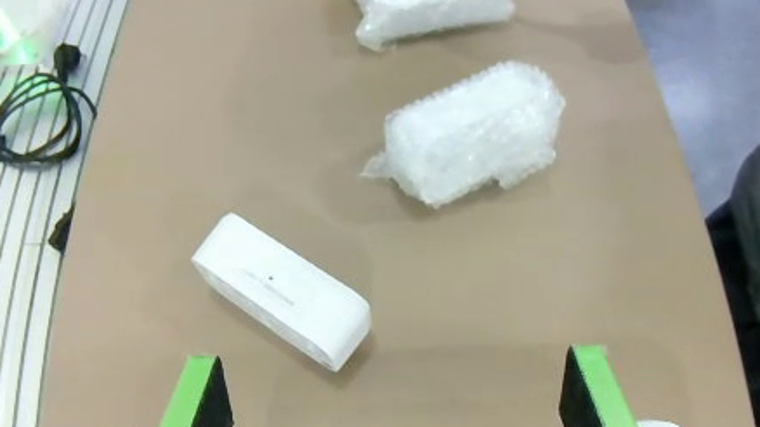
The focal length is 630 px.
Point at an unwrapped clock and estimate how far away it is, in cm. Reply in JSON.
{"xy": [283, 292], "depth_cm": 43.8}
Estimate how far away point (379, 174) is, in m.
0.573
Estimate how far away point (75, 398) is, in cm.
45.8
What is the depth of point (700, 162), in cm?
175.7
